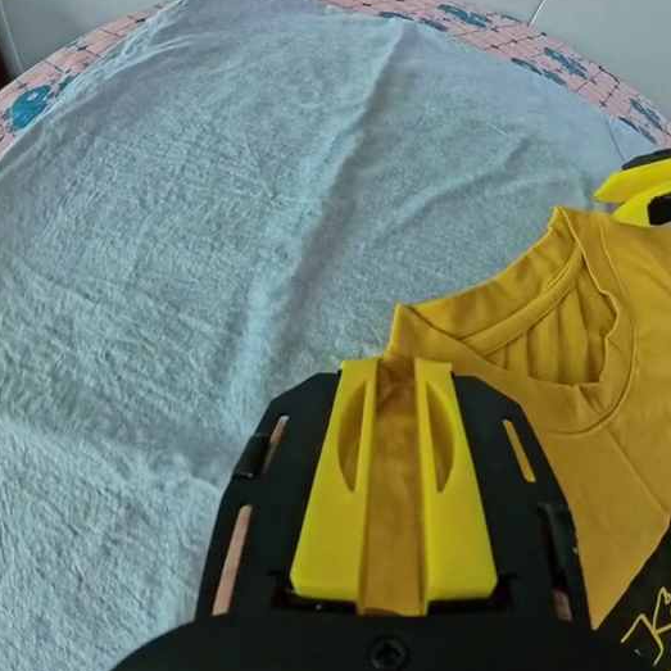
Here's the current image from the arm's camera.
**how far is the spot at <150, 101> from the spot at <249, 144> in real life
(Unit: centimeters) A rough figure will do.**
Roughly 13 cm in a straight line.

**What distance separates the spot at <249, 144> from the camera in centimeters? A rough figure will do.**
Maybe 30 cm.

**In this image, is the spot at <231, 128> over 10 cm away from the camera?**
Yes

